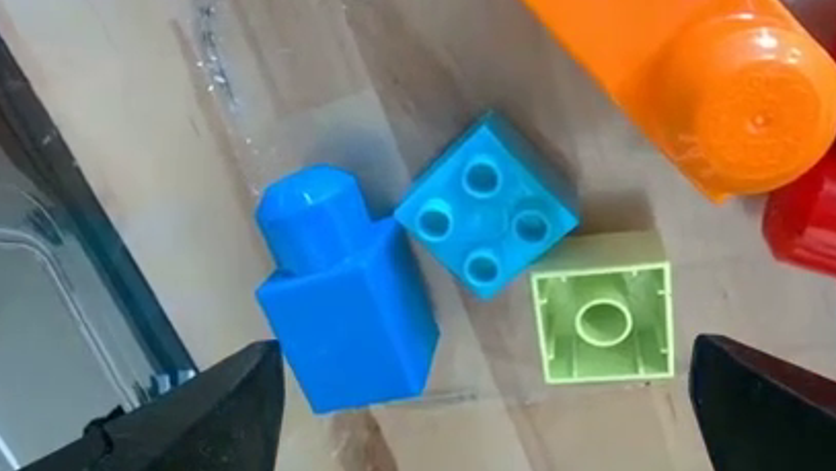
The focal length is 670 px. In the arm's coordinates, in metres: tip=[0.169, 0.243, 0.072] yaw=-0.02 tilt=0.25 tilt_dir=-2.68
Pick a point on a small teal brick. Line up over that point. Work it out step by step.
Small teal brick: at (487, 210)
Spot straight below the gripper: (538, 238)
Offset right in the picture ~ -0.013 m
Offset up in the picture ~ 0.004 m
Picture right, in the arm's axes = (cos(yaw), sin(yaw)) = (cos(-0.02), sin(-0.02)) = (1.000, -0.020)
Picture up, in the arm's axes = (-sin(yaw), cos(yaw)) = (0.020, 1.000)
Move = offset right * picture right + offset up * picture up = -0.013 * (1.000, -0.020) + 0.004 * (0.020, 1.000) = (-0.013, 0.004) m
Goal = tip + move = (0.169, 0.243) + (-0.013, 0.004) = (0.156, 0.247) m
Length of the move = sqrt((-0.013)**2 + 0.004**2) = 0.014 m
Lined up to begin with (within 0.02 m)? 0.014 < 0.02, so yes
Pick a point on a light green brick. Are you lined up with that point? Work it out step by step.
Light green brick: at (600, 282)
Spot straight below the gripper: (538, 238)
Offset right in the picture ~ 0.015 m
Offset up in the picture ~ -0.013 m
Picture right, in the arm's axes = (cos(yaw), sin(yaw)) = (cos(-0.02), sin(-0.02)) = (1.000, -0.020)
Picture up, in the arm's axes = (-sin(yaw), cos(yaw)) = (0.020, 1.000)
Move = offset right * picture right + offset up * picture up = 0.015 * (1.000, -0.020) + (-0.013) * (0.020, 1.000) = (0.015, -0.013) m
Goal = tip + move = (0.169, 0.243) + (0.015, -0.013) = (0.184, 0.230) m
Length of the move = sqrt(0.015**2 + (-0.013)**2) = 0.01985 m
Lined up (within 0.02 m)? 0.01985 < 0.02, so yes
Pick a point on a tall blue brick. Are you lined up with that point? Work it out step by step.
Tall blue brick: at (346, 299)
Spot straight below the gripper: (538, 238)
Offset right in the picture ~ -0.045 m
Offset up in the picture ~ -0.017 m
Picture right, in the arm's axes = (cos(yaw), sin(yaw)) = (cos(-0.02), sin(-0.02)) = (1.000, -0.020)
Picture up, in the arm's axes = (-sin(yaw), cos(yaw)) = (0.020, 1.000)
Move = offset right * picture right + offset up * picture up = -0.045 * (1.000, -0.020) + (-0.017) * (0.020, 1.000) = (-0.045, -0.016) m
Goal = tip + move = (0.169, 0.243) + (-0.045, -0.016) = (0.124, 0.227) m
Length of the move = sqrt((-0.045)**2 + (-0.016)**2) = 0.048 m
Lined up (within 0.02 m)? 0.048 >= 0.02, so no
